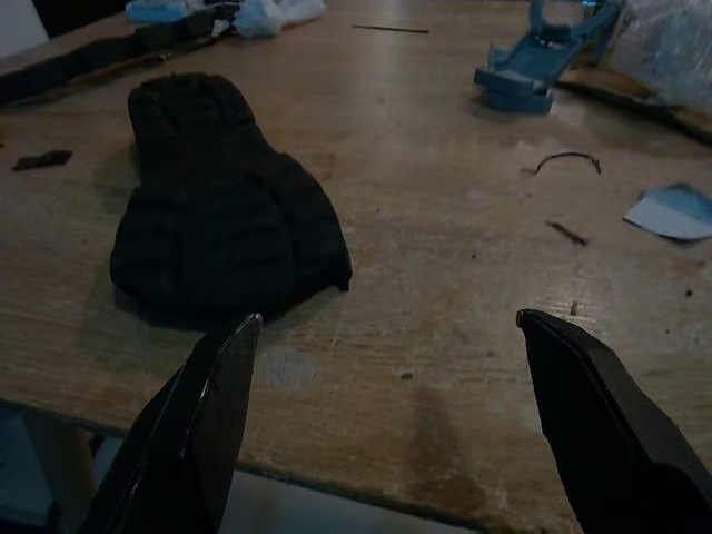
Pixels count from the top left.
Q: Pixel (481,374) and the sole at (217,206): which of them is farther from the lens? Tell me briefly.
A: For pixel (481,374) versus the sole at (217,206), the deeper object is the sole at (217,206).
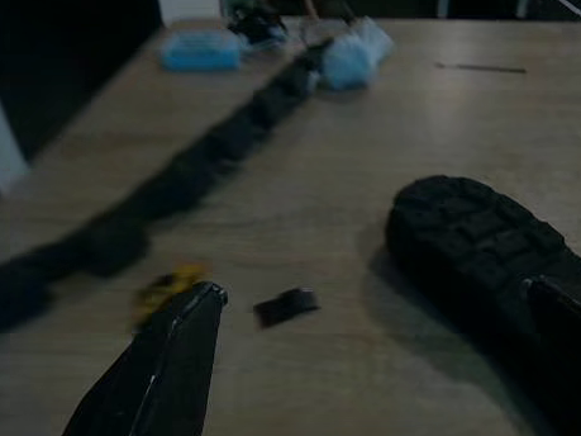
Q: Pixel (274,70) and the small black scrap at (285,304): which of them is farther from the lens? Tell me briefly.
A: For pixel (274,70) versus the small black scrap at (285,304), the deeper object is pixel (274,70).
